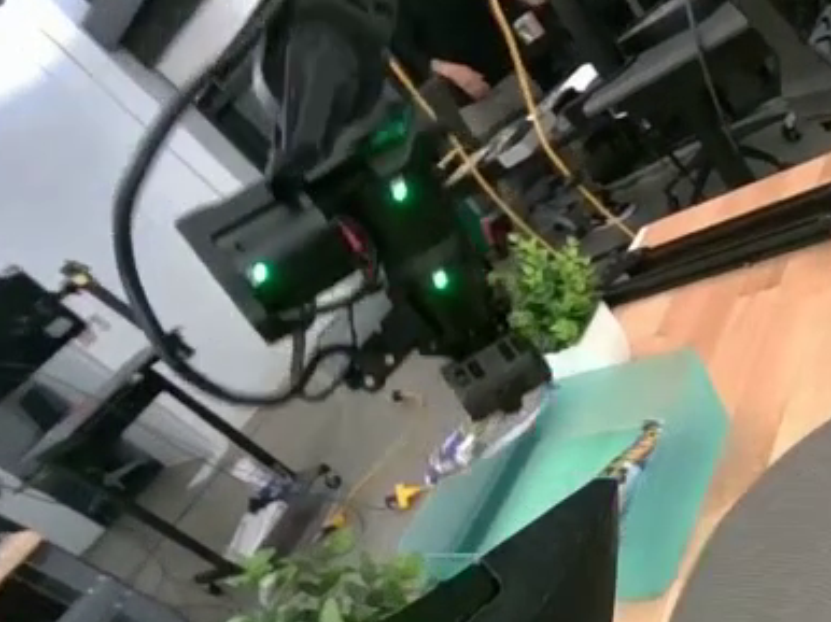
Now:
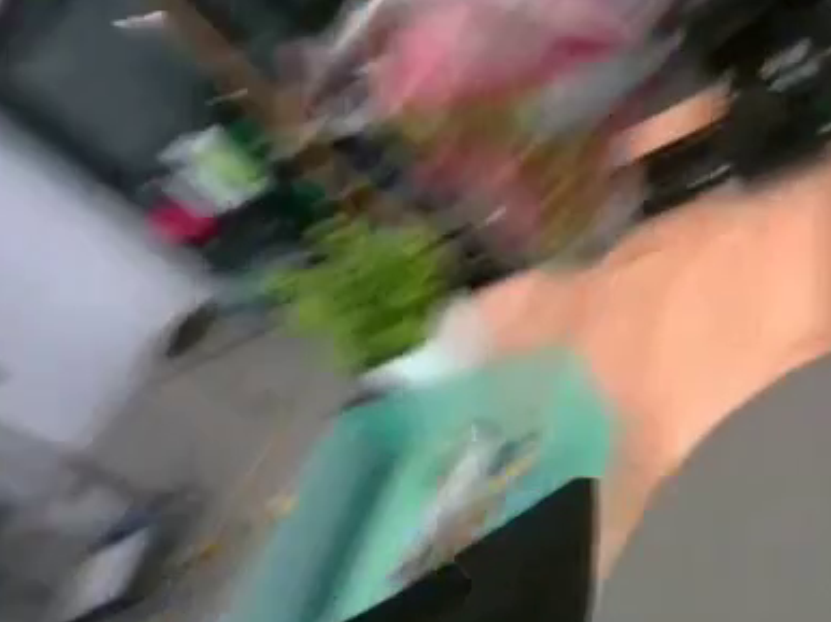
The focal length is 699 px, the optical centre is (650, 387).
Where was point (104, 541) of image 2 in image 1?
[248, 508]
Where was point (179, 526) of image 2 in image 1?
[320, 498]
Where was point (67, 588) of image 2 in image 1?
[213, 546]
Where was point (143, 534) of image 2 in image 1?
[282, 504]
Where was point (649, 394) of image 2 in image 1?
[760, 403]
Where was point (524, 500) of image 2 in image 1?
[646, 479]
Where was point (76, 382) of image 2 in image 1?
[240, 366]
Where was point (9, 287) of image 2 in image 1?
[201, 278]
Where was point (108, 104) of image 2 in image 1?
hidden
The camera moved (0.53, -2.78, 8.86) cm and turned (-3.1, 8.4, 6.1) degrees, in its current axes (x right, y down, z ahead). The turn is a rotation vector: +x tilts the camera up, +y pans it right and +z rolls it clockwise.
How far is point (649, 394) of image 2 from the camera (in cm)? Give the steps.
Same point in image 1: (760, 403)
Lens distortion: small
Corrected for the turn = (760, 403) rotated by (3.1, -8.4, -6.1) degrees = (656, 359)
Shift in y = 359 − 394 = -35 px
Pixels from centre = 359 − 387 = -28 px
Depth = (focal length × move down − pixels from centre × move ahead) ÷ shift = (699 × (-2.78) − (-28) × 8.86) ÷ (-35) = (-1943.22 − (-248.08)) ÷ (-35) = -1695.14 ÷ (-35) = 48.4 cm
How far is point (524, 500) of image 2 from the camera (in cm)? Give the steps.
Same point in image 1: (646, 479)
Lens distortion: small
Corrected for the turn = (646, 479) rotated by (3.1, -8.4, -6.1) degrees = (551, 447)
Shift in y = 447 − 500 = -53 px
Pixels from centre = 447 − 387 = 60 px
Depth = (focal length × move down − pixels from centre × move ahead) ÷ shift = (699 × (-2.78) − 60 × 8.86) ÷ (-53) = (-1943.22 − 531.6) ÷ (-53) = -2474.82 ÷ (-53) = 46.7 cm
